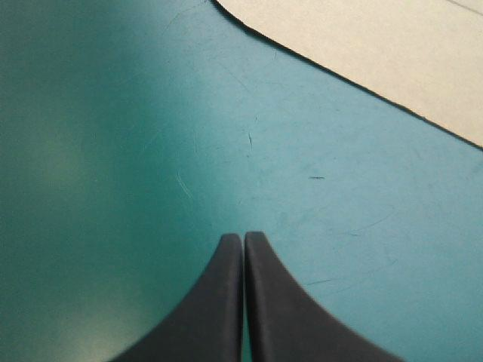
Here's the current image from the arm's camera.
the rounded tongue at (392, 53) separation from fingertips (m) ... 0.198
